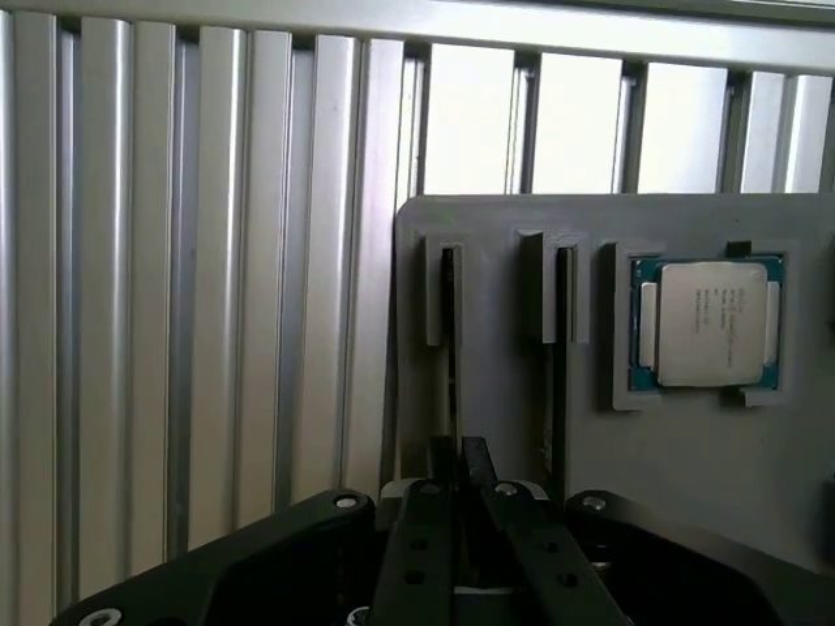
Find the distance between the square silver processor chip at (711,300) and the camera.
It's about 6.7 in away.
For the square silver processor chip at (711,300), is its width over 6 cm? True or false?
False.
